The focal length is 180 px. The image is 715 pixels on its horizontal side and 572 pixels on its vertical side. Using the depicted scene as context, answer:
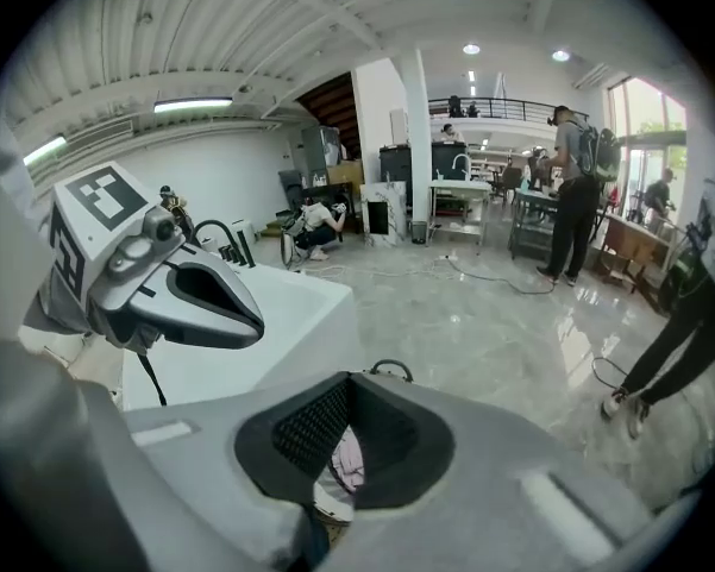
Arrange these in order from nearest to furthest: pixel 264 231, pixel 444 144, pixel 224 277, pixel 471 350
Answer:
1. pixel 224 277
2. pixel 471 350
3. pixel 444 144
4. pixel 264 231

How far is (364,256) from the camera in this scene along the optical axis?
2.177 m

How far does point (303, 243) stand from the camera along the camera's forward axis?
209.2 cm

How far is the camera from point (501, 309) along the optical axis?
1.156 meters

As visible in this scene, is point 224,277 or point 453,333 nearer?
point 224,277

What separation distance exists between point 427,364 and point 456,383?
0.182 m

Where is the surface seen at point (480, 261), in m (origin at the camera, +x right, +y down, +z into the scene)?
(1.366, -0.277, 1.787)

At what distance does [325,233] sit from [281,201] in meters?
2.997

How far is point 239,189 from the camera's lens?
3.242 metres

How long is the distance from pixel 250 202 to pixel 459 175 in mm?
4113

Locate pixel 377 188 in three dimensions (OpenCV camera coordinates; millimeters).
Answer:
(247, -1166, 1993)

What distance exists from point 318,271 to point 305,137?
2810 millimetres

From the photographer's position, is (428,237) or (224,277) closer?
(224,277)

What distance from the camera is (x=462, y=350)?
952 millimetres

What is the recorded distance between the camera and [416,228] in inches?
91.02

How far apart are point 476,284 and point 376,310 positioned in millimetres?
943

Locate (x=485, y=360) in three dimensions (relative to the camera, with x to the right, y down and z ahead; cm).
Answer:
(73.1, 42.5, 86.1)

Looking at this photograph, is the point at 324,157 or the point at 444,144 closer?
the point at 444,144

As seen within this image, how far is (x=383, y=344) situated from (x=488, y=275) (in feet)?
4.253

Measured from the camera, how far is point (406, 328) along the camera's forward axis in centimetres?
115.2

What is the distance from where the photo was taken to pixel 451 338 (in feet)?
3.396

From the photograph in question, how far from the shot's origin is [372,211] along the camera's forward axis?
7.177 feet

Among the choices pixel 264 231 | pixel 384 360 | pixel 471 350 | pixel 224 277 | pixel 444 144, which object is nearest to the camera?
pixel 224 277
